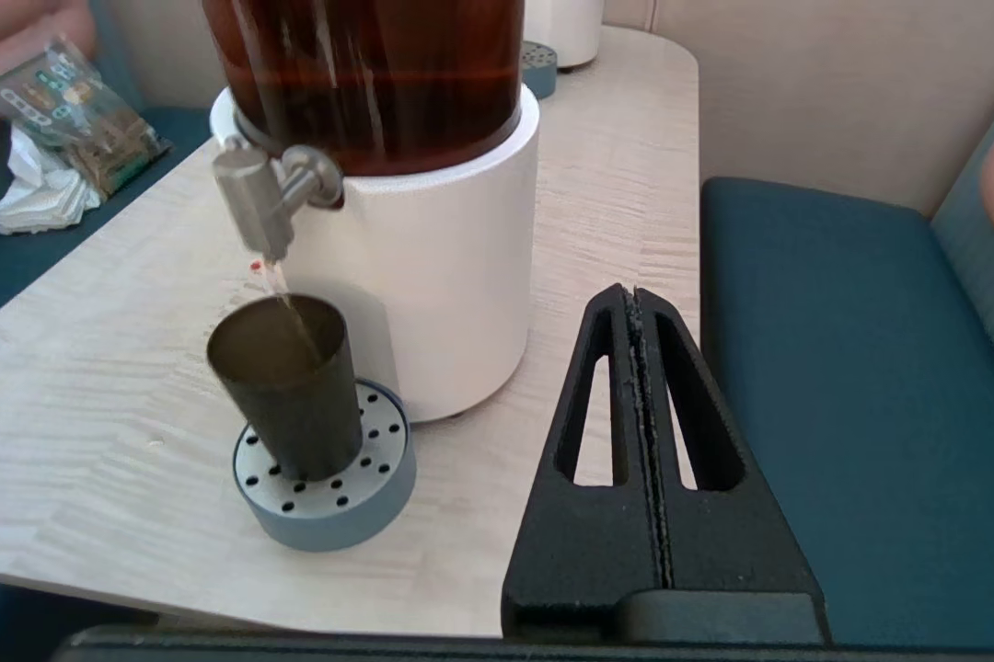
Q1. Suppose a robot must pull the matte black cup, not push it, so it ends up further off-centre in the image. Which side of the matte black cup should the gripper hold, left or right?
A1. left

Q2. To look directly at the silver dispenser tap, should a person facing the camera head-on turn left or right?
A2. right

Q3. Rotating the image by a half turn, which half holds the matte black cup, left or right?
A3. right

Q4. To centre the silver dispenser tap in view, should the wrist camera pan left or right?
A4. left

